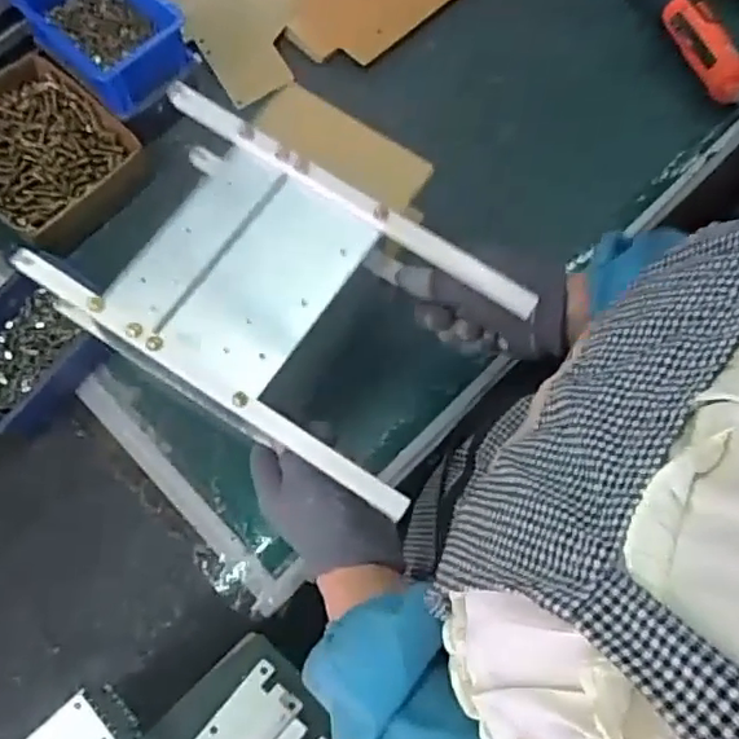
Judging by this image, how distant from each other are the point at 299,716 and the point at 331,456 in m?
0.231

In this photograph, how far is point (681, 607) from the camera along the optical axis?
217 mm

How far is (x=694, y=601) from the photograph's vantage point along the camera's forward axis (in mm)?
215

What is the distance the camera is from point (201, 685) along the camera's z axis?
55.6 centimetres

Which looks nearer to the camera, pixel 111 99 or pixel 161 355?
pixel 161 355

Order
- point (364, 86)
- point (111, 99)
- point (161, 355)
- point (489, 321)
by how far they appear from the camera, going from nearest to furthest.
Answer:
1. point (161, 355)
2. point (489, 321)
3. point (111, 99)
4. point (364, 86)

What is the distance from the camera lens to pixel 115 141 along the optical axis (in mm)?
705

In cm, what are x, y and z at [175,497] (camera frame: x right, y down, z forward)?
(-16.2, 10.7, 60.7)

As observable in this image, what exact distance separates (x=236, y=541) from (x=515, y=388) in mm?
273

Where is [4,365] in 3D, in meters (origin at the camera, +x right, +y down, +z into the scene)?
(-0.320, -0.003, 0.642)

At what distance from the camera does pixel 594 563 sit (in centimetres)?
25.2

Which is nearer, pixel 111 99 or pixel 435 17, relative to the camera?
pixel 111 99

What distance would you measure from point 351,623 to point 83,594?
0.288 m

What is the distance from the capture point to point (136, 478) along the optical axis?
61.5cm

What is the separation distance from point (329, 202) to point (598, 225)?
407 mm

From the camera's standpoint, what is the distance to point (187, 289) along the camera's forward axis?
0.482m

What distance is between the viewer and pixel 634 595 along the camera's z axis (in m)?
0.231

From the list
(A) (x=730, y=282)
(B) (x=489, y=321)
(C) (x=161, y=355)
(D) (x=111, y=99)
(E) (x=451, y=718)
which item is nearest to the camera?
(A) (x=730, y=282)

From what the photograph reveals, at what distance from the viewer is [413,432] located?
63.0cm

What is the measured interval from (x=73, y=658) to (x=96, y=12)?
0.586 metres

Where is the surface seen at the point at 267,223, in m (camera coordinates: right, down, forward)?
(-0.069, -0.098, 0.498)

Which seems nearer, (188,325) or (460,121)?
(188,325)

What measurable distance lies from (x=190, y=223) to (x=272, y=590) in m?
0.294
